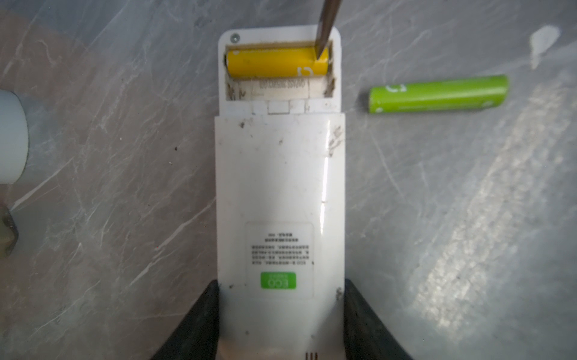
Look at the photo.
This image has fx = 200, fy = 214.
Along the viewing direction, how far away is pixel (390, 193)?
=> approx. 8.9 centimetres
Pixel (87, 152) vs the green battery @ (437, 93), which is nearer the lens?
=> the green battery @ (437, 93)
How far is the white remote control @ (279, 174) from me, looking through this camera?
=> approx. 8.3 centimetres
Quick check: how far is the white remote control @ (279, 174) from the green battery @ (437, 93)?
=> approx. 6.6 centimetres
